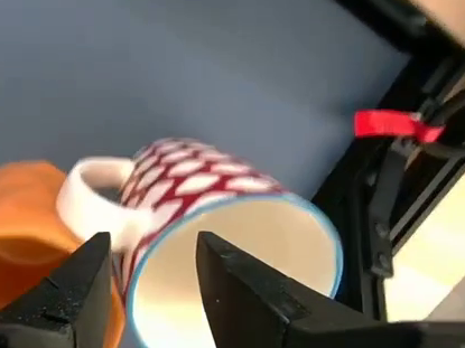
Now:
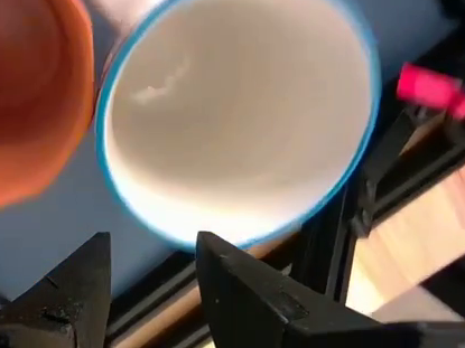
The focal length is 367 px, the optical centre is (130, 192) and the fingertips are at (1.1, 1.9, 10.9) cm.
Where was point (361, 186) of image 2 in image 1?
[371, 230]
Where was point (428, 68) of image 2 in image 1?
[382, 109]
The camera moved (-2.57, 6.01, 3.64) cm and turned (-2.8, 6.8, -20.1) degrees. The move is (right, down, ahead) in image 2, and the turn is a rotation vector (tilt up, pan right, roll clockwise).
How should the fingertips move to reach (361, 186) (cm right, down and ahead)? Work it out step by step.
Same point in image 1: (371, 230)
Lens distortion: small
Without the rotation = (371, 230) rotated by (2.8, -6.8, 20.1) degrees = (290, 278)
Parallax in y = 278 - 186 = 92 px
Pixels from centre = 278 - 192 = 86 px
Depth = (focal length * move down - pixels from centre * move ahead) / parallax = (367 * 6.01 - 86 * 3.64) / 92 = (2205.67 - 313.04) / 92 = 1892.63 / 92 = 20.6 cm
Right of the camera ≈ 13.1 cm
Down from the camera ≈ -0.4 cm
From the fingertips = (right, down, depth) - fingertips = (13.1, -0.4, 20.6) - (1.1, 1.9, 10.9) = (12.0, -2.3, 9.7) cm
Between the fingers? no
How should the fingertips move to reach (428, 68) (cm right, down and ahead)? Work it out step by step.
Same point in image 1: (382, 109)
Lens distortion: small
Without the rotation = (382, 109) rotated by (2.8, -6.8, 20.1) degrees = (339, 176)
Parallax in y = 176 - 68 = 108 px
Pixels from centre = 176 - 192 = -16 px
Depth = (focal length * move down - pixels from centre * move ahead) / parallax = (367 * 6.01 - (-16) * 3.64) / 108 = (2205.67 - (-58.24)) / 108 = 2263.91 / 108 = 21.0 cm
Right of the camera ≈ 17.4 cm
Down from the camera ≈ -7.2 cm
From the fingertips = (right, down, depth) - fingertips = (17.4, -7.2, 21.0) - (1.1, 1.9, 10.9) = (16.3, -9.1, 10.1) cm
Between the fingers? no
